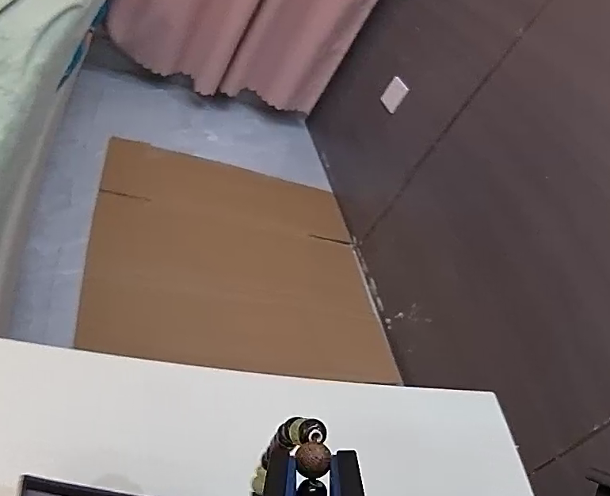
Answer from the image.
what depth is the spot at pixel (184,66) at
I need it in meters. 1.514 meters
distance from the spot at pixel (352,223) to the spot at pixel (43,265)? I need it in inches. 33.0 inches
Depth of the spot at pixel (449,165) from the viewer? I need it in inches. 42.3 inches
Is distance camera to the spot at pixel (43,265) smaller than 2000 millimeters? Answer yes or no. yes
